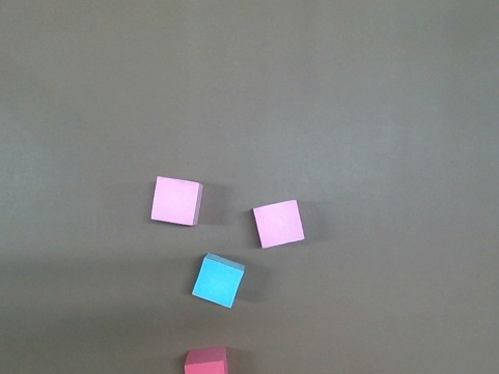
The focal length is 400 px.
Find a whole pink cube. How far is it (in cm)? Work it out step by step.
Pixel: (278, 220)
Edges: (257, 228), (300, 219)
Span in pixels = sqrt((300 - 257)**2 + (228 - 219)**2) = 44 px
Real span ~ 6.2 cm
Depth = focal length * real span / span in pixels = 400 * 6.2 / 44 = 56.4 cm
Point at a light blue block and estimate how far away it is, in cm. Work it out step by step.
Pixel: (220, 275)
Edges: (211, 300), (225, 259)
Span in pixels = sqrt((225 - 211)**2 + (300 - 259)**2) = 43 px
Real span ~ 6.4 cm
Depth = focal length * real span / span in pixels = 400 * 6.4 / 43 = 59.5 cm
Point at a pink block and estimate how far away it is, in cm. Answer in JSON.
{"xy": [206, 370], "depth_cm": 59.2}
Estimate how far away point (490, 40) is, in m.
0.611
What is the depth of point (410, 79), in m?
0.615
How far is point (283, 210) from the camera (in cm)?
57.5
